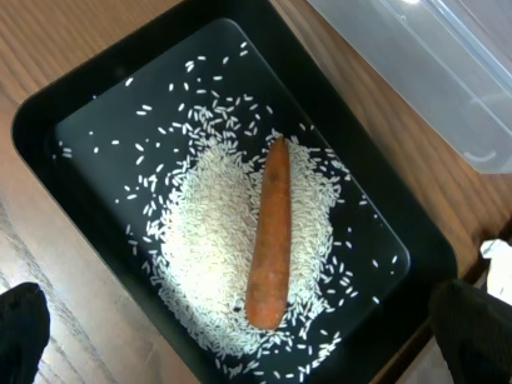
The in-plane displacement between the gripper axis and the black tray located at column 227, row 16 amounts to 1 centimetre left and 3 centimetres up.
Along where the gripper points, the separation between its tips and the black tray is 25 centimetres.
